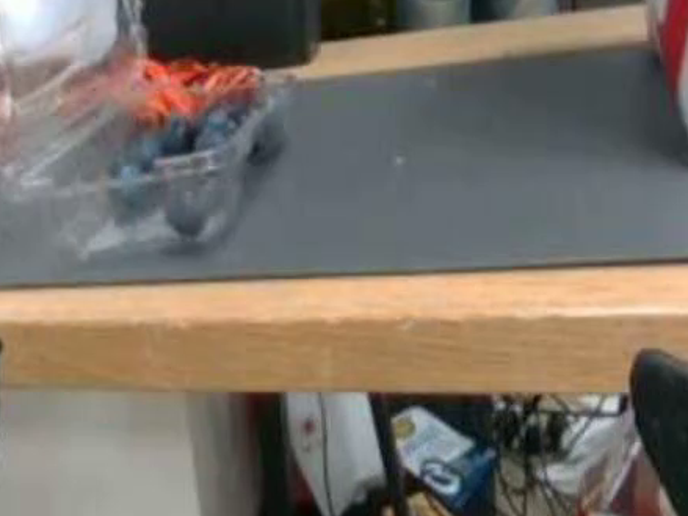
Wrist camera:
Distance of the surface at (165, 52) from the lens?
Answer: 77.2 centimeters.
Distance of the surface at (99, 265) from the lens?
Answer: 32.1 centimeters.
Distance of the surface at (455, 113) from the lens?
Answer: 49.4 centimeters.
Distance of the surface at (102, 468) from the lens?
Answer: 110.8 centimeters.
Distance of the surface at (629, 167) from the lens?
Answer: 36.0 centimeters.
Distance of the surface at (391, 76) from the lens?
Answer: 63.7 centimeters.
